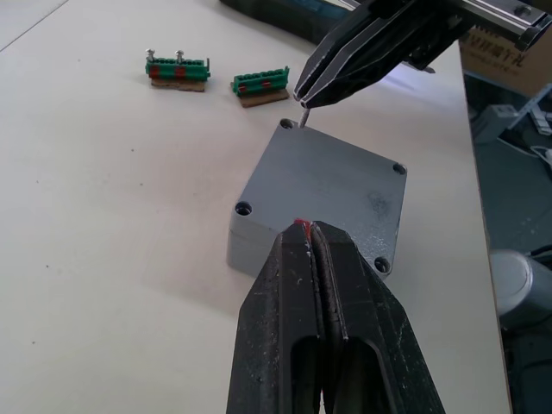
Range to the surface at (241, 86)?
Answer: Depth: 10.4 in.
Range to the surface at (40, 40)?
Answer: Depth: 10.6 in.
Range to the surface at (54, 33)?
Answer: Depth: 10.9 in.
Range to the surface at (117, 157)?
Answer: Depth: 8.7 in.
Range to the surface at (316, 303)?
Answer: Depth: 2.5 in.
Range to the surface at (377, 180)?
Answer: Depth: 6.8 in.
